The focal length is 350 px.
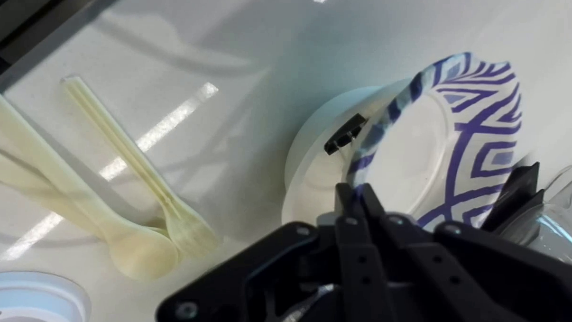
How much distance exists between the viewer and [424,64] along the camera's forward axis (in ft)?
0.883

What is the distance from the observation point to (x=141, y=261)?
0.225 meters

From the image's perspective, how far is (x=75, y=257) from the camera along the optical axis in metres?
0.220

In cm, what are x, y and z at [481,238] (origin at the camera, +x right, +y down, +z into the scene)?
(6.4, 2.5, 11.3)

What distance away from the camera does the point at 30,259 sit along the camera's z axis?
0.207m

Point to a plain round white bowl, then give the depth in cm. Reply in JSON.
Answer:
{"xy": [314, 189], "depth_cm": 28.1}

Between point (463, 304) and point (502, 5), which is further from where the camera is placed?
point (502, 5)

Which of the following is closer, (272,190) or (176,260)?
(176,260)

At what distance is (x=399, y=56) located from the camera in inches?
9.96

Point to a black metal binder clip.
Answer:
(345, 134)

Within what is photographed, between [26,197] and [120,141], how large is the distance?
0.185 feet

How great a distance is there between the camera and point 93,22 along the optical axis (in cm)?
16.0

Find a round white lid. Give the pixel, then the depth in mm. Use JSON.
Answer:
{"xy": [35, 296], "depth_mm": 206}

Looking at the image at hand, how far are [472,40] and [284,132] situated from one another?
6.87 inches

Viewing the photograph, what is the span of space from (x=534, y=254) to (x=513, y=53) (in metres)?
0.275

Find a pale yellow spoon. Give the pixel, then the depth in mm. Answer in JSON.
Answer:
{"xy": [141, 253], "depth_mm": 223}

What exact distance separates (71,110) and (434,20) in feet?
0.786

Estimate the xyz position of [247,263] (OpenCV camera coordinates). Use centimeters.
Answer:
(-1.1, 3.0, 10.3)

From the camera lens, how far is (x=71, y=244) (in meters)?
0.215

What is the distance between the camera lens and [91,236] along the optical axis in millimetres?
217

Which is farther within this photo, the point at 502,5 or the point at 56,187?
the point at 502,5
